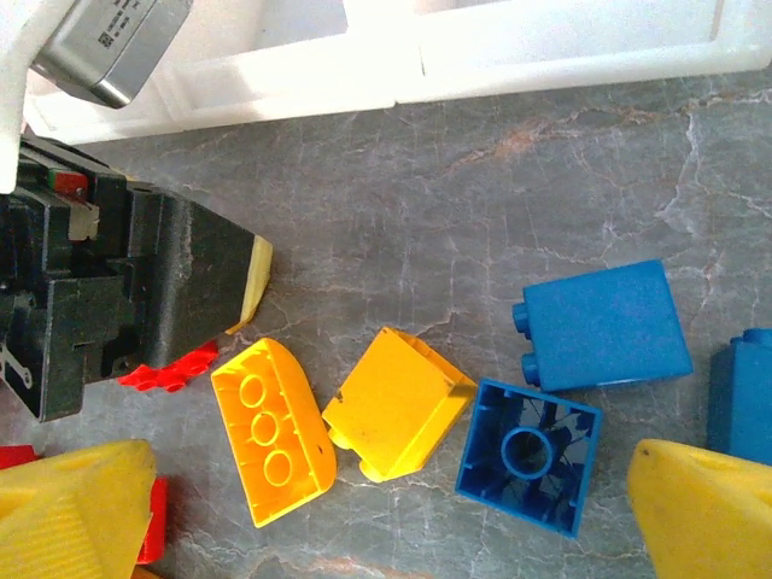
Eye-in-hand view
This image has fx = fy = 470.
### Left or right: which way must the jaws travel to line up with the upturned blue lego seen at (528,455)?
right

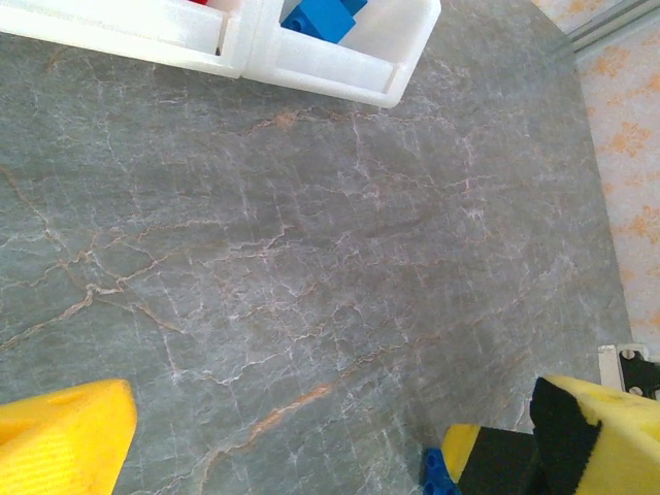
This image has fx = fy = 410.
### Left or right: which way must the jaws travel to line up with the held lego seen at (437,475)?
right

